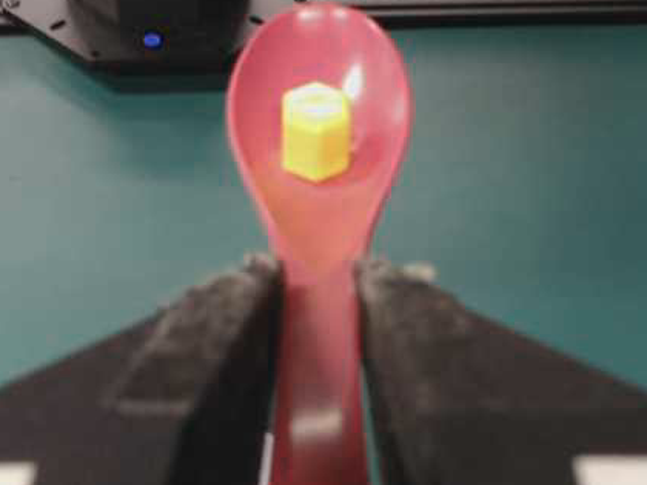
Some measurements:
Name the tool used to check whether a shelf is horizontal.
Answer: A spirit level
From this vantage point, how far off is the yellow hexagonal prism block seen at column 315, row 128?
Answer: 19.1 centimeters.
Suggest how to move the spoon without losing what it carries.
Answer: Keep it level and move slowly.
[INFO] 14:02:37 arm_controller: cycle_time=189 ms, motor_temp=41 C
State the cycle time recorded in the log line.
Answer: 189 ms
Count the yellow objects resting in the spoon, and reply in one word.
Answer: One
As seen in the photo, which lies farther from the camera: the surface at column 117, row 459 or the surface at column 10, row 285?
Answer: The surface at column 10, row 285.
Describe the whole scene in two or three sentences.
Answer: A pair of dark, blurry gripper fingers holds a pinkish-red spoon by its handle, with a yellow hexagonal piece sitting in its bowl. Below is a plain teal-green surface. A black device with a small blue light is at the top left, next to a dark bar along the top edge.
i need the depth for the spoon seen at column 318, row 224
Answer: 18.3 centimeters.
